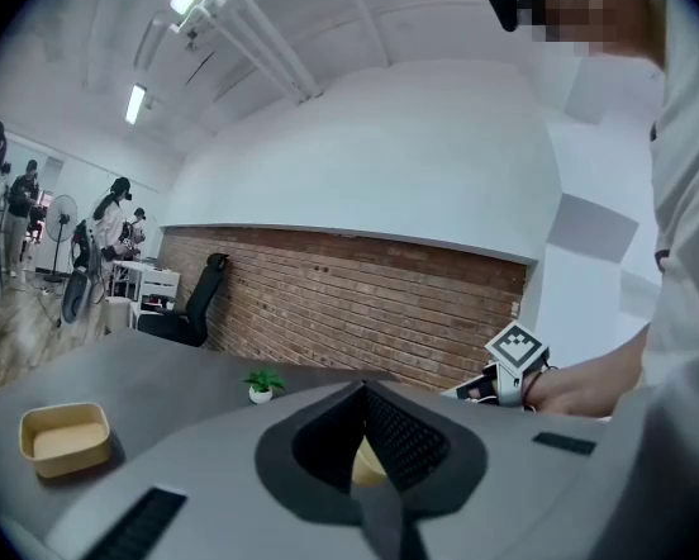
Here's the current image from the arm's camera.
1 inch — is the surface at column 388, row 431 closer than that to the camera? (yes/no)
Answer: No.
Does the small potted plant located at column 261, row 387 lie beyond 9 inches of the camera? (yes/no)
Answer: Yes.
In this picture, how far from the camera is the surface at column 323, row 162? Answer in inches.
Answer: 45.9 inches.
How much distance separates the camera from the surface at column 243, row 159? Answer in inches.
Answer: 67.2 inches.
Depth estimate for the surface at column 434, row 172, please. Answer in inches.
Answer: 32.9 inches.
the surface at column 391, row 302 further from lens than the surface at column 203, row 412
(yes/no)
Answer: Yes.
